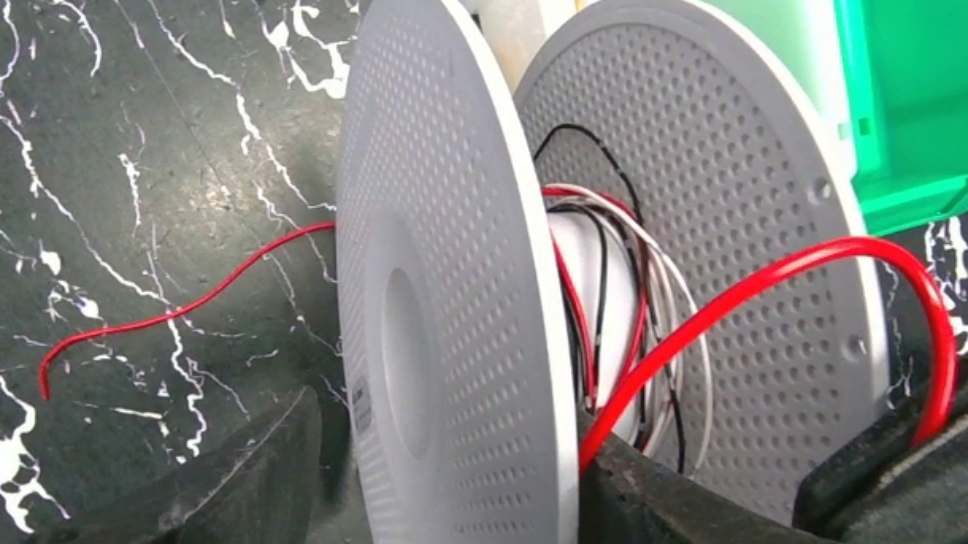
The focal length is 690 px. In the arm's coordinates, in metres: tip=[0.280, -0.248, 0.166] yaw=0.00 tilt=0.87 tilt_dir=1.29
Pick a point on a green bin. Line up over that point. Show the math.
Green bin: at (954, 83)
Going straight down, the gripper lands at: (428, 408)
Gap right in the picture ≈ 0.299 m
Gap up in the picture ≈ 0.126 m
Picture right, in the arm's axes = (cos(yaw), sin(yaw)) = (cos(0.00), sin(0.00)) = (1.000, 0.000)
Picture up, in the arm's axes = (-sin(yaw), cos(yaw)) = (0.000, 1.000)
Move = gap right · picture right + gap up · picture up = 0.299 · (1.000, 0.000) + 0.126 · (0.000, 1.000) = (0.299, 0.126) m
Target = tip + move = (0.280, -0.248) + (0.299, 0.126) = (0.579, -0.122) m
Distance to move = √(0.299² + 0.126²) = 0.324 m
Already lined up (within 0.02 m)? 0.324 ≥ 0.02, so no
